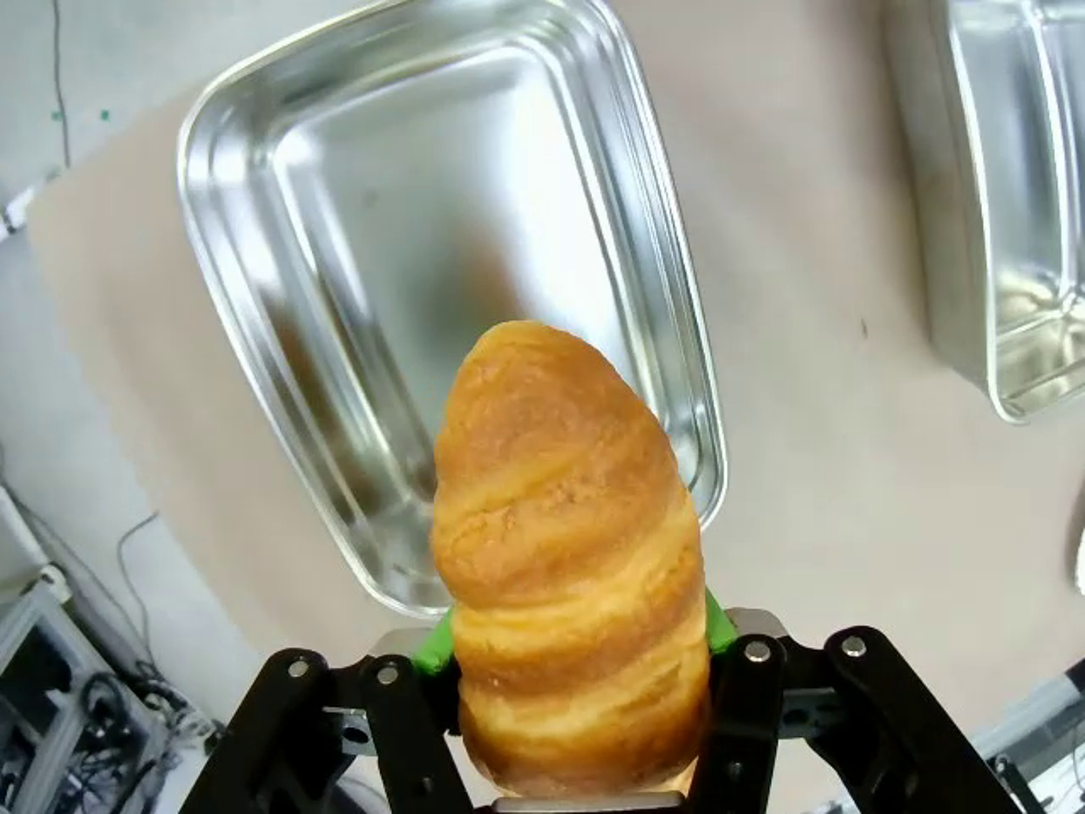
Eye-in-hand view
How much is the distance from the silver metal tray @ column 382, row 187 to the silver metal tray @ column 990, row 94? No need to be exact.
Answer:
259 mm.
